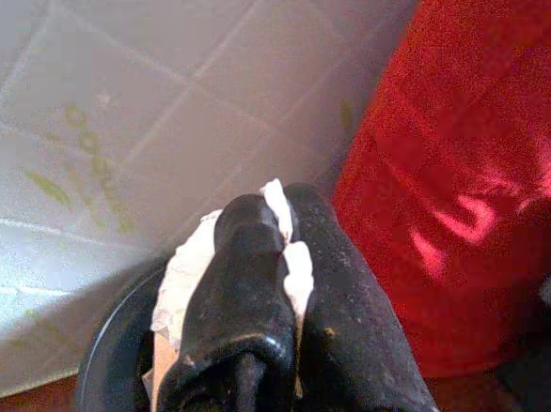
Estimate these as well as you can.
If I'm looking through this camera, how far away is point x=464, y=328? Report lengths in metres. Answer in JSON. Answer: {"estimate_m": 0.482}
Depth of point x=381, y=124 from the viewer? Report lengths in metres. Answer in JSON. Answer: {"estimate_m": 0.305}
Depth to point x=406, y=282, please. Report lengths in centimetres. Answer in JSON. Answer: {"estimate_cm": 39.4}
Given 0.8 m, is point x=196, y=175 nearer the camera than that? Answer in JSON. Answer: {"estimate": true}
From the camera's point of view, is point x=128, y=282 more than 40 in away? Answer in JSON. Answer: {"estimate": false}
